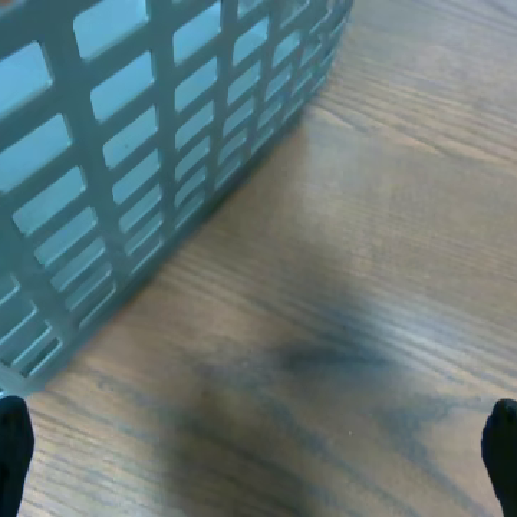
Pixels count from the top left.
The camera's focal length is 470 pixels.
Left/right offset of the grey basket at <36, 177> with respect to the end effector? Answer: 63 millimetres left.
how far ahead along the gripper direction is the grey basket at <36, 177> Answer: The grey basket at <36, 177>: 61 millimetres.
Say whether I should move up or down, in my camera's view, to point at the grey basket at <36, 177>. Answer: That's a move up.
